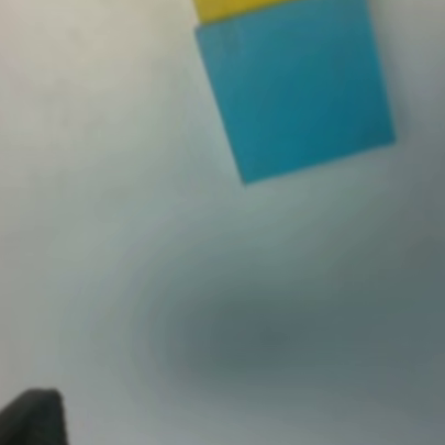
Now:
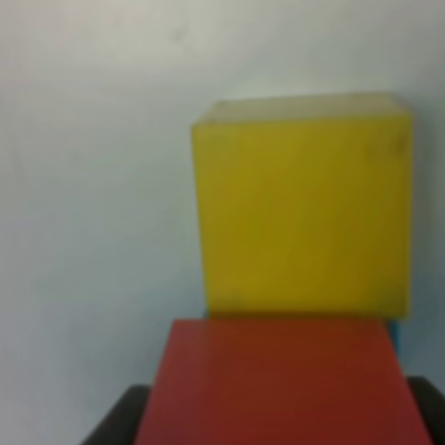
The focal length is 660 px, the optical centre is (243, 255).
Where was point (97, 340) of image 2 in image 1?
[108, 155]
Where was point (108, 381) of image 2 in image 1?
[126, 194]
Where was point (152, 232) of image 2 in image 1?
[135, 39]
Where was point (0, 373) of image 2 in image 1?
[30, 206]
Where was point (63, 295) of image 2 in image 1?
[70, 118]
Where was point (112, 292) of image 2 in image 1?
[113, 106]
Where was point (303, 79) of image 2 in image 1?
out of view
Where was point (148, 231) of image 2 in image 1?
[132, 39]
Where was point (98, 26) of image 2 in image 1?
out of view
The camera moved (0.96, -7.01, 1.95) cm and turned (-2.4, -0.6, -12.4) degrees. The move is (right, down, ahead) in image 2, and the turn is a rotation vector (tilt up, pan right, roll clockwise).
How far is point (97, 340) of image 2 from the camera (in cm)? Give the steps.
Match in image 1: (108, 155)
Lens distortion: small
With the camera's turn undone = (108, 155) rotated by (2.4, 0.6, 12.4) degrees = (142, 101)
Shift in y = 101 - 340 = -239 px
Pixels from centre = 101 - 255 = -154 px
Depth = (focal length * move down - pixels from centre * move ahead) / shift = (660 * (-7.01) - (-154) * 1.95) / (-239) = (-4626.6 - (-300.3)) / (-239) = -4326.3 / (-239) = 18.1 cm
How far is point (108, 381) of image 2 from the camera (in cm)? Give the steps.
Match in image 1: (126, 194)
Lens distortion: small
With the camera's turn undone = (126, 194) rotated by (2.4, 0.6, 12.4) degrees = (151, 143)
Shift in y = 143 - 381 = -238 px
Pixels from centre = 143 - 255 = -112 px
Depth = (focal length * move down - pixels from centre * move ahead) / shift = (660 * (-7.01) - (-112) * 1.95) / (-238) = (-4626.6 - (-218.4)) / (-238) = -4408.2 / (-238) = 18.5 cm
